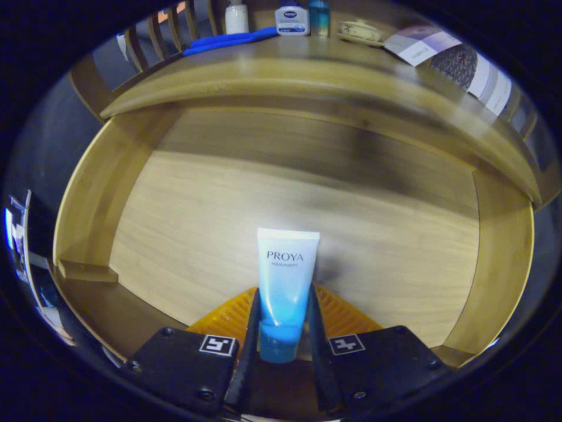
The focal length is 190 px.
estimated depth of the white-to-blue cosmetic tube at (287, 281): 0.122 m
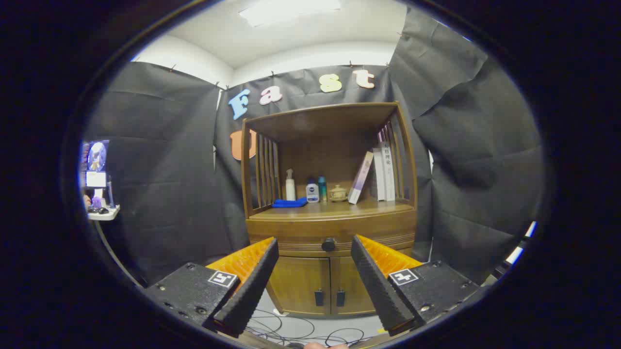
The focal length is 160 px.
estimated depth of point (343, 101): 1.090 m
